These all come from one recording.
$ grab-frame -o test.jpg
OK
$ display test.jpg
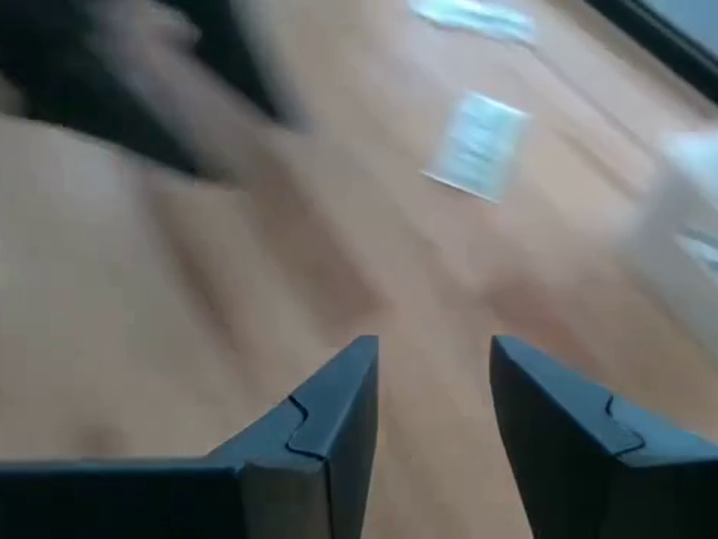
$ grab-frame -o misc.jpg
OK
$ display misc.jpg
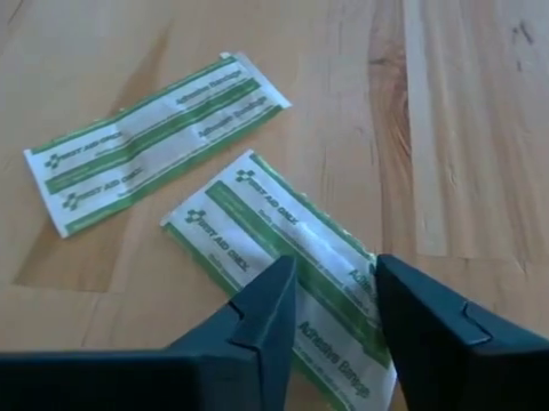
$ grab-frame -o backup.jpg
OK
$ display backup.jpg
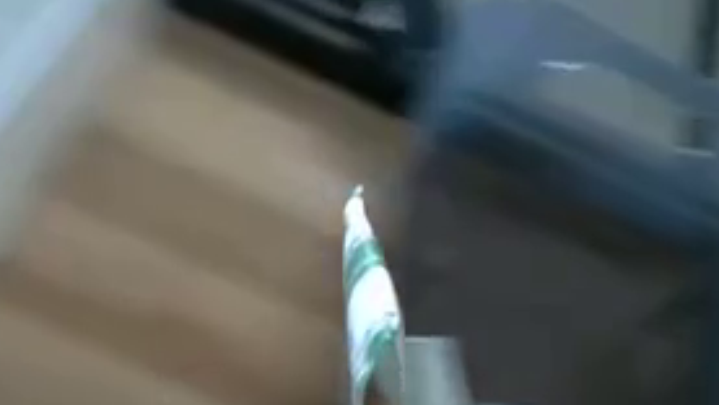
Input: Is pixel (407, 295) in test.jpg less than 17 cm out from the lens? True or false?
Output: false
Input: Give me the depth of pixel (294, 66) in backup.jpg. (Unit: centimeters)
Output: approx. 33.3 cm
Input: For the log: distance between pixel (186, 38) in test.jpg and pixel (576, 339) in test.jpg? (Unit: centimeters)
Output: approx. 24.6 cm
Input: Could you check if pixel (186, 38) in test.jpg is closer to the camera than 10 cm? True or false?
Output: false
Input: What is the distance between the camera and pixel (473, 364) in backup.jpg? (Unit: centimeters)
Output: approx. 28.1 cm
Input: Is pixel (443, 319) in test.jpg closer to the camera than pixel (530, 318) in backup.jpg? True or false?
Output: true
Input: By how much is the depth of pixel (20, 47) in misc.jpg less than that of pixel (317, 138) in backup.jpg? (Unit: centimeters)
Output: 19.8 cm
